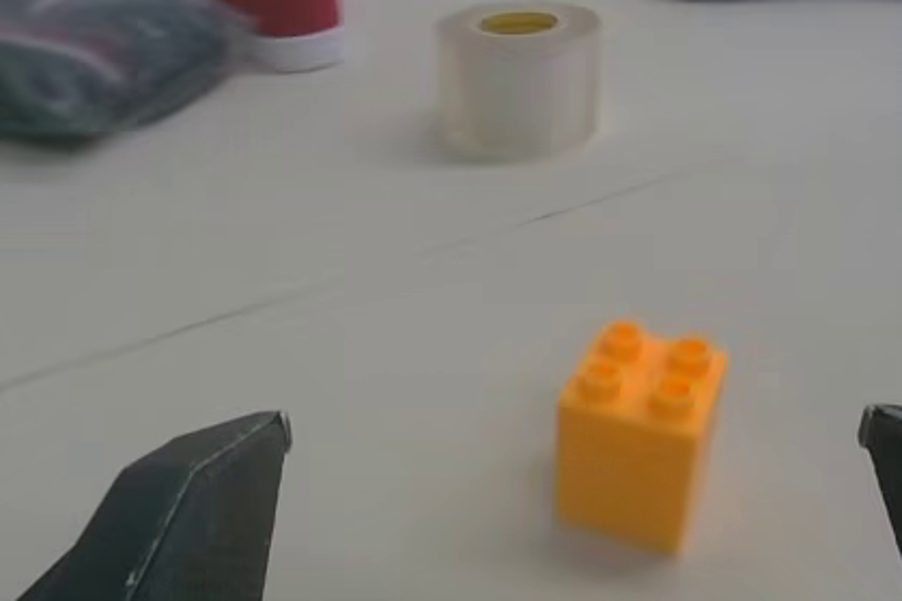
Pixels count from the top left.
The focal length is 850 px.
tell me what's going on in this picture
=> an orange toy brick with studs on top sits on a pale surface between two dark gripper fingers. behind it there's a roll of clear tape, plus part of a red and white object and a dark, crumpled-looking item at the back left. a thin dark line runs across the surface.
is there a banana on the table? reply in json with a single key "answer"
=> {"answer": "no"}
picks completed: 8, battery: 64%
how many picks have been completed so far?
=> 8 picks
Teleop here, how wide is the orange cube at (642, 434) so I can set the jaws? Report lengths in centimetres. Roughly is fine.
=> About 3 centimeters.
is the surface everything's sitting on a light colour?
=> yes, it's light
